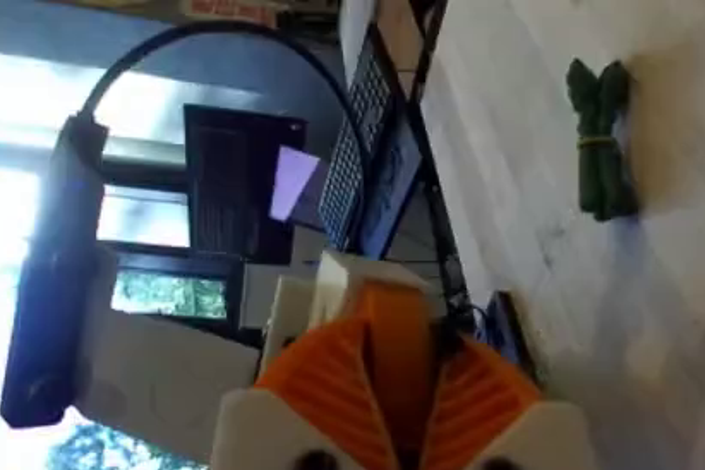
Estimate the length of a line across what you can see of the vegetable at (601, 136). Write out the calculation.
Actual size: about 8.7 cm
Opposite edges: (598, 74), (607, 220)
Apparent size = sqrt((607 - 598)^2 + (220 - 74)^2) = 146 px
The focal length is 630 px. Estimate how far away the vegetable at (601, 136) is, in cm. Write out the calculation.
Depth = focal length * actual size / apparent size = 630 * 8.7 / 146 = 37.5 cm
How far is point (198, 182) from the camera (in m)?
1.945
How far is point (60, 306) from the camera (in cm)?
28.5
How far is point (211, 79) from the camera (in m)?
2.657
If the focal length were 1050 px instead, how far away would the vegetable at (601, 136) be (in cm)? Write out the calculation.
Depth = focal length * actual size / apparent size = 1050 * 8.7 / 146 = 62.6 cm
